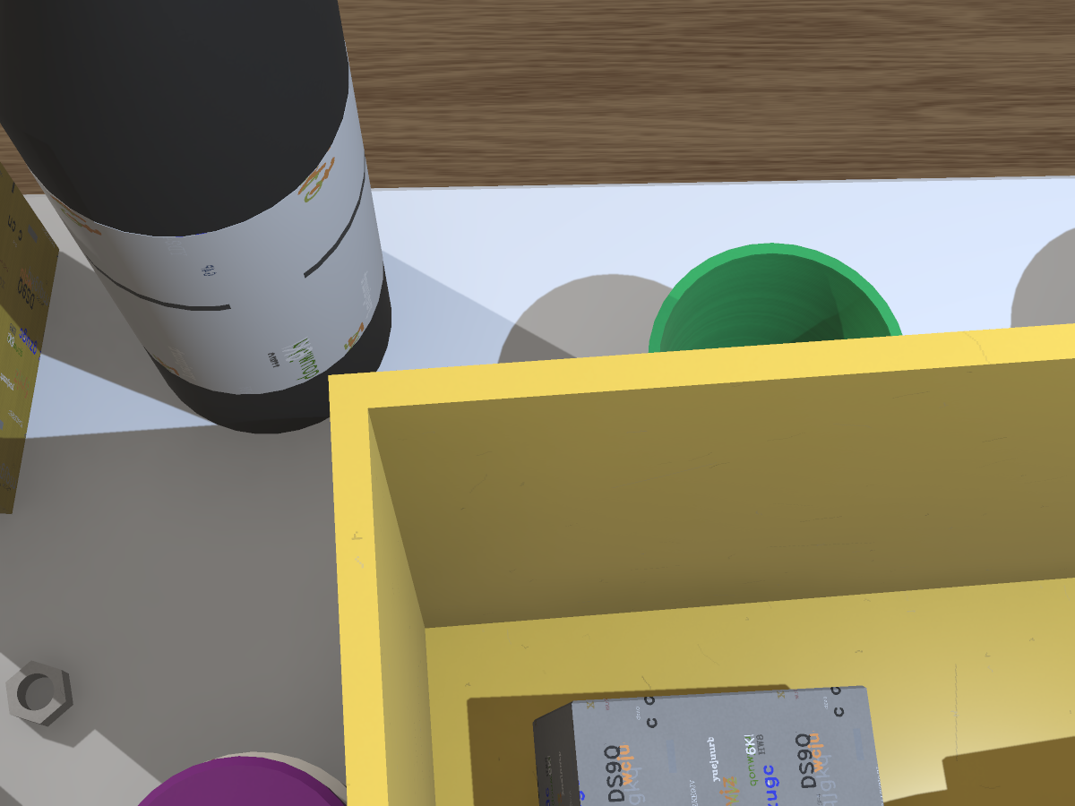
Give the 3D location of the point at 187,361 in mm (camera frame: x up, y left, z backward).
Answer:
(11, 94, -416)

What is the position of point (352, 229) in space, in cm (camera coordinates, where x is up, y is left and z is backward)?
(4.3, 4.6, -38.5)

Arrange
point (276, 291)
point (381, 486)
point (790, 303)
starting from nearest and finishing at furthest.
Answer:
1. point (381, 486)
2. point (276, 291)
3. point (790, 303)

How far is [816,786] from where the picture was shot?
0.403m

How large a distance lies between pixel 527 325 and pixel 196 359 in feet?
0.385

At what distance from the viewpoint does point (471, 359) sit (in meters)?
0.484

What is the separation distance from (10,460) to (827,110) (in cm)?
120.0

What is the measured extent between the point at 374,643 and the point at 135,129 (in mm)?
116

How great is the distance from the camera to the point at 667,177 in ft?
4.931

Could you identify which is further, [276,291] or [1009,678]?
[1009,678]

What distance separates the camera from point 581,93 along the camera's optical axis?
5.014 feet

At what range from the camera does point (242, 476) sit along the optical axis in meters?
0.471

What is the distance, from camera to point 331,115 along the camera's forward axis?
0.332 meters

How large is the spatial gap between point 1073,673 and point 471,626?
0.587ft

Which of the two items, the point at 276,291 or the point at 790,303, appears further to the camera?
the point at 790,303

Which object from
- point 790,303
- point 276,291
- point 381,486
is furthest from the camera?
point 790,303

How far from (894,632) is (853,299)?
0.110 metres

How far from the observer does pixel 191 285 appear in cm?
35.9

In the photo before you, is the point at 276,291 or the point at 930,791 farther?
the point at 930,791

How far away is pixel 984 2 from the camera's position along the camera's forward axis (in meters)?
1.573

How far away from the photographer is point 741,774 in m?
0.399

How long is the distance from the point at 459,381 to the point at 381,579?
0.035 metres

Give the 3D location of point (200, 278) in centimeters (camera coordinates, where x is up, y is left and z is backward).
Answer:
(2.9, 7.8, -35.5)
